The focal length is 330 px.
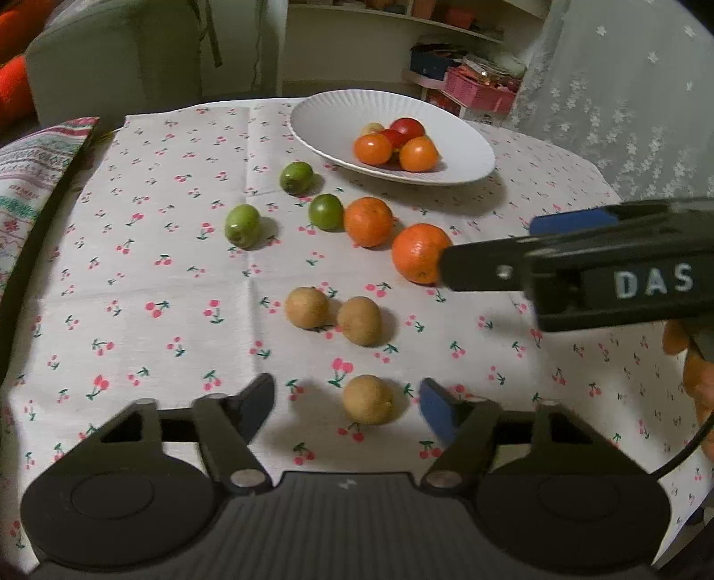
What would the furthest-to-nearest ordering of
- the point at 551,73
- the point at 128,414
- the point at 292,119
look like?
the point at 551,73
the point at 292,119
the point at 128,414

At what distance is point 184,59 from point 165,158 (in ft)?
1.383

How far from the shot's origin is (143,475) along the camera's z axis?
2.10 inches

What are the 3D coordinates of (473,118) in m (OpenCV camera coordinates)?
(0.491, -0.729, 1.079)

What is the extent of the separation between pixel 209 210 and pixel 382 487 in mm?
257

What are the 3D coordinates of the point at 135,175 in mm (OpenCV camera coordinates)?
(-220, -136, 275)

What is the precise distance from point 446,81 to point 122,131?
1210 millimetres

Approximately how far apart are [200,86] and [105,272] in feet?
3.052

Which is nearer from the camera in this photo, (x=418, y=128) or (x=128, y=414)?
(x=128, y=414)

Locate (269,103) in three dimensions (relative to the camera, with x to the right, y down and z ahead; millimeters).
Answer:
(-105, -272, 380)

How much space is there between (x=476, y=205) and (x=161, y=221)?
0.295 meters

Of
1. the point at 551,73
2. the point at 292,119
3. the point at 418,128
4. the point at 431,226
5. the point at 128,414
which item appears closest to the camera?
the point at 128,414

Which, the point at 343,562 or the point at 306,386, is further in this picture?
the point at 306,386

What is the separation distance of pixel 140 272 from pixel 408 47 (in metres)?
1.462

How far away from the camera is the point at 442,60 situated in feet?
3.259

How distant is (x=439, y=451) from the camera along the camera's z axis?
0.166 m

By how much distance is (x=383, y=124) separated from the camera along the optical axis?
1.143 feet

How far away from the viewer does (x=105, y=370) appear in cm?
16.4

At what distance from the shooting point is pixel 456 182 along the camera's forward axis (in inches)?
9.61

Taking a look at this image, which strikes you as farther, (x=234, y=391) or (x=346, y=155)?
(x=346, y=155)

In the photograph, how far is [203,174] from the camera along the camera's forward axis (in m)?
0.283

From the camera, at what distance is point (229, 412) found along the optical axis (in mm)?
99

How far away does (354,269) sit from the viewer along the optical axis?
234 mm
